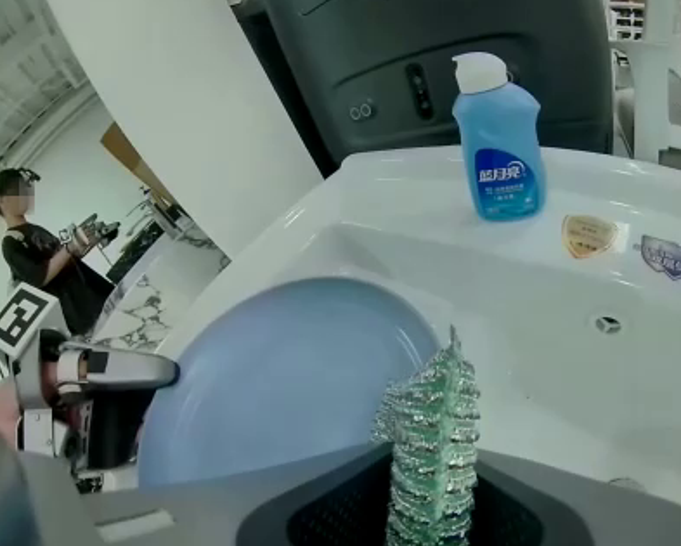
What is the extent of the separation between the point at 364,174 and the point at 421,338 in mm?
241

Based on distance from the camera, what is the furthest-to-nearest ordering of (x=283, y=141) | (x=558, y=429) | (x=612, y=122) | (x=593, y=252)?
(x=283, y=141) > (x=612, y=122) > (x=558, y=429) > (x=593, y=252)

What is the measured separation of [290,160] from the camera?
1.721 ft

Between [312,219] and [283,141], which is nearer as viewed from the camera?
[312,219]

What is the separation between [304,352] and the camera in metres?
0.217

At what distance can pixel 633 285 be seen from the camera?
0.293 feet

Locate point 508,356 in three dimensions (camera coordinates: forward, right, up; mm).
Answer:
(185, 142, -70)

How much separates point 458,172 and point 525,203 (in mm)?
95

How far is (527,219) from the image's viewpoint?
6.25 inches

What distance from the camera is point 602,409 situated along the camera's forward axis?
0.121m

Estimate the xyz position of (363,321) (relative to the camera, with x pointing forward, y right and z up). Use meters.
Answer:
(0.203, 0.017, -0.037)

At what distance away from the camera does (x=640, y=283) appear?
0.284ft

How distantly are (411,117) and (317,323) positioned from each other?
1.205 ft

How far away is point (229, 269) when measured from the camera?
12.45 inches

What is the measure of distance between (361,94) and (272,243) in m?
0.305

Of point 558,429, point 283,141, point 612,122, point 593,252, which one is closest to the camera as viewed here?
point 593,252

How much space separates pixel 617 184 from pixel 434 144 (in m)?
0.327

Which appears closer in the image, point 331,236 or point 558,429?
point 558,429

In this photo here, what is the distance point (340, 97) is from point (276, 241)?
0.314 meters

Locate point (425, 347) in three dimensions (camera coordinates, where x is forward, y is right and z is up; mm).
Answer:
(157, 53, -48)

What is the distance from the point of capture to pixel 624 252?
0.331ft

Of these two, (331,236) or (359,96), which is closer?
(331,236)

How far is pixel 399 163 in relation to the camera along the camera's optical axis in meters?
0.296
